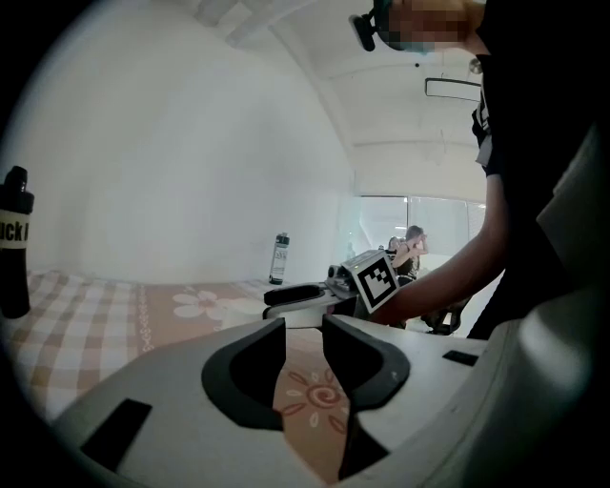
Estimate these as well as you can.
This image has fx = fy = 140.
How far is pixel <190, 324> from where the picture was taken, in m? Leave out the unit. 0.225
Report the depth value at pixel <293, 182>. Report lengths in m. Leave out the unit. 0.863
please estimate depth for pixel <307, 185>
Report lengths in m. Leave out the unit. 0.996
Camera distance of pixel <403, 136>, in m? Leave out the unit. 1.898
